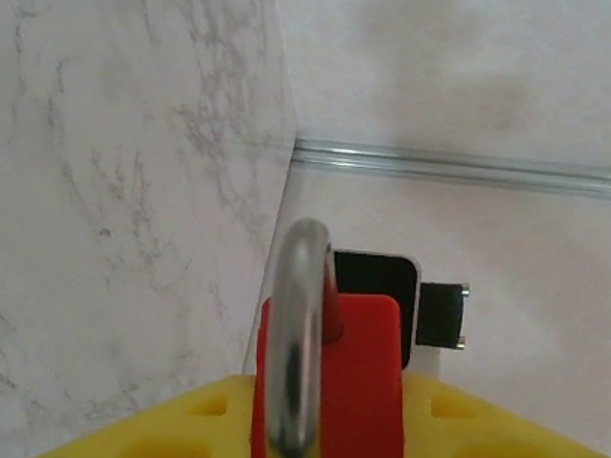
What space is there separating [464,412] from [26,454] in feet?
0.990

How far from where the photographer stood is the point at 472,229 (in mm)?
856

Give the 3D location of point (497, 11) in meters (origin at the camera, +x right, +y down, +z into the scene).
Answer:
(0.211, -0.239, 0.636)

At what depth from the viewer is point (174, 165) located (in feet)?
1.514

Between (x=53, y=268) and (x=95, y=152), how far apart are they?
0.238 ft

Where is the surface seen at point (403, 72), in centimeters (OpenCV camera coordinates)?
(12.6, -20.1, 75.4)

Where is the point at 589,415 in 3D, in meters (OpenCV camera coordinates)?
(0.358, 0.235, 0.725)

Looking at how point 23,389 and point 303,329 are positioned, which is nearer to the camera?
point 303,329

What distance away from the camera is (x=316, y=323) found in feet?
0.216

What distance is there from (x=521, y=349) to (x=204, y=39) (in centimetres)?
56.2

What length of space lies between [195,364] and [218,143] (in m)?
0.212

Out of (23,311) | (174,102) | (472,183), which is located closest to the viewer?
(23,311)

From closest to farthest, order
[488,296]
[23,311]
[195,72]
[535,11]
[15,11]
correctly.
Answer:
1. [15,11]
2. [23,311]
3. [195,72]
4. [535,11]
5. [488,296]

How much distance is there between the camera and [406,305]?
20.7 cm

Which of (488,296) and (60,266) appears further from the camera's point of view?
(488,296)

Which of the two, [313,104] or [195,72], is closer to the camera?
[195,72]

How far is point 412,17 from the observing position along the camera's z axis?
671 mm

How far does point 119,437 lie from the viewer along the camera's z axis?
7.4 cm

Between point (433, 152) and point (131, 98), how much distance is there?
596mm

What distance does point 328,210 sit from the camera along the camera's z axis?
898 mm

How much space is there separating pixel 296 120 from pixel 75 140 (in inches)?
23.39

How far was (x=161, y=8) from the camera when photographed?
0.406m

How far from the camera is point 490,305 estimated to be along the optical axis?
0.801 m
